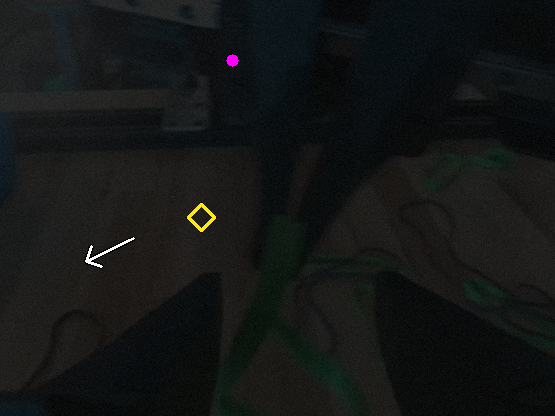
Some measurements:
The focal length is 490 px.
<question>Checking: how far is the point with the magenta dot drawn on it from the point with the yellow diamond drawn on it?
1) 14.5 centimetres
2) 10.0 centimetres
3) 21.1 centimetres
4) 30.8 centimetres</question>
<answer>4</answer>
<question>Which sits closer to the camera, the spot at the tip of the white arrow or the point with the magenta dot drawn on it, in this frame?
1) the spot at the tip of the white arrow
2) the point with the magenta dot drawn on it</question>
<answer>2</answer>
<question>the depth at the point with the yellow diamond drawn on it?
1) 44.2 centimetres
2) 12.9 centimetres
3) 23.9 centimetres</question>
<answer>1</answer>
